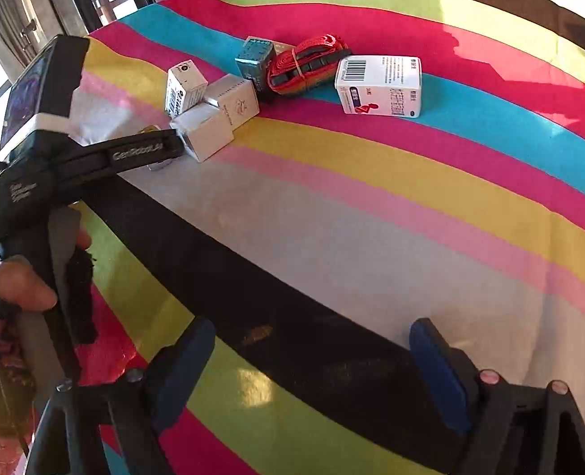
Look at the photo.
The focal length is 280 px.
What is the depth value of point [432, 104], in inches?
7.7 inches
Can you measure point [364, 455] to point [300, 100], in inches?
11.0 inches
I'd like to know the distance between point [432, 104] and point [113, 232]. (in inches)
11.7 inches
Report the depth value at point [322, 386]. (in inches)
4.3 inches
the depth at point [300, 100], in inches?
9.8 inches
From this vantage point, how far off is point [325, 144], in inches?
7.8 inches
